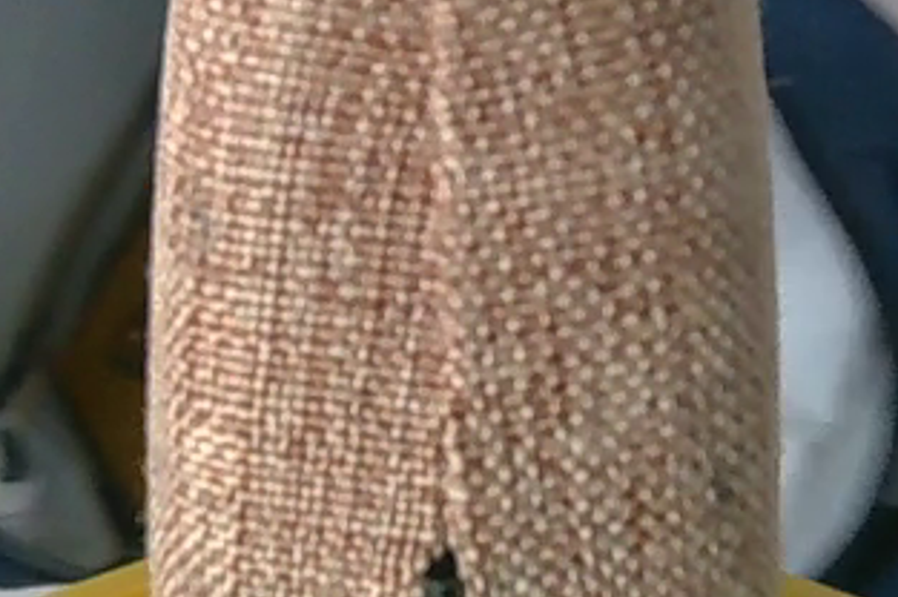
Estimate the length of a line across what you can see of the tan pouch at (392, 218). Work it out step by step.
Real size ≈ 3.5 cm
Edge pixels: (153, 218), (770, 218)
Apparent size = 770 - 153 = 617 px
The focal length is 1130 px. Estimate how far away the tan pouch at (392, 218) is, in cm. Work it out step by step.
Distance = focal length * real size / apparent size = 1130 * 3.5 / 617 = 6.4 cm
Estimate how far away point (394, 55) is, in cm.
6.1
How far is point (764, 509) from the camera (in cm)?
6.3
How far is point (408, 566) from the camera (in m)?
0.060
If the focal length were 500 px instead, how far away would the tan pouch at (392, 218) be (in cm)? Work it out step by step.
Distance = focal length * real size / apparent size = 500 * 3.5 / 617 = 2.8 cm
